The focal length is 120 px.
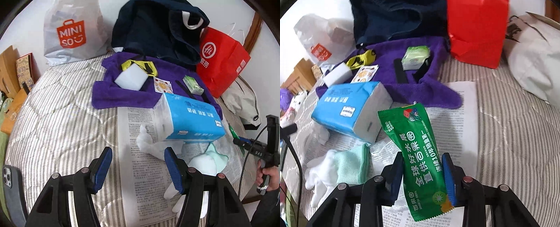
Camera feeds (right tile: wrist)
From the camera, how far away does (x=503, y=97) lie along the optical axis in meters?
0.184

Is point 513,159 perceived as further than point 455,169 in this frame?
Yes

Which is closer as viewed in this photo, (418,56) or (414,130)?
(414,130)

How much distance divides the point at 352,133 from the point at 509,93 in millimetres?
267

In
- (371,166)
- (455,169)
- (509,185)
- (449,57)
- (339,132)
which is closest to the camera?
(455,169)

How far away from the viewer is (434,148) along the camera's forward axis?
4.51 inches

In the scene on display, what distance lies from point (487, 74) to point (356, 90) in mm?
249

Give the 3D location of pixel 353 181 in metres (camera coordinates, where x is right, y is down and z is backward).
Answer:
(-0.084, 0.082, -0.119)

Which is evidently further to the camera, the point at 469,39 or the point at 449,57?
the point at 449,57

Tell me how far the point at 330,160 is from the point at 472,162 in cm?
20.7

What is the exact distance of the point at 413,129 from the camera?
0.127 m

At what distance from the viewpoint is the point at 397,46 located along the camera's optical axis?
0.328 meters

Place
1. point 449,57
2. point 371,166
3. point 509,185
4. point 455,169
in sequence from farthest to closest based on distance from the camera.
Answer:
point 449,57 > point 371,166 > point 509,185 > point 455,169

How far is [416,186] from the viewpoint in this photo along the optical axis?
9.6cm

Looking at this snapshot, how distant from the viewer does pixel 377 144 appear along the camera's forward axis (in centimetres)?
17.7

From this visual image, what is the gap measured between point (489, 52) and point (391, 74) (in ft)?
0.722

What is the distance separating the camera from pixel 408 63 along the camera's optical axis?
0.249 m

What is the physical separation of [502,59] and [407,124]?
300 mm

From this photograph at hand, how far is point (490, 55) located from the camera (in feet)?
0.683

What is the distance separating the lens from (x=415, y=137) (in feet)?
0.404

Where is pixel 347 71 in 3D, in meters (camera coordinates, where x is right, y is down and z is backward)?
(-0.200, -0.120, -0.287)

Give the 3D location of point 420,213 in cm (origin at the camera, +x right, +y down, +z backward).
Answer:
(0.0, 8.6, -8.1)

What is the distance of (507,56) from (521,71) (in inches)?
2.77
